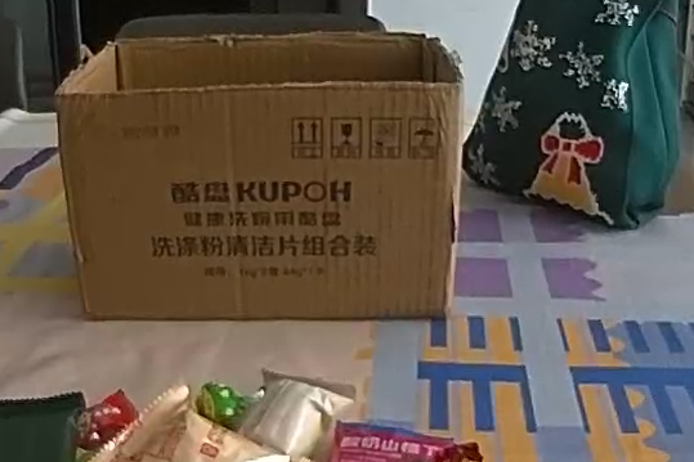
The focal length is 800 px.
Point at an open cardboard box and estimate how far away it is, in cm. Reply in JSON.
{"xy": [260, 185], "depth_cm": 43.8}
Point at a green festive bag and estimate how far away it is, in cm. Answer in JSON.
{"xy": [580, 83], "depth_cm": 58.3}
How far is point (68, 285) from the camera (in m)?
0.523
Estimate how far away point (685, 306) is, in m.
0.504
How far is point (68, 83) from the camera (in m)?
0.431
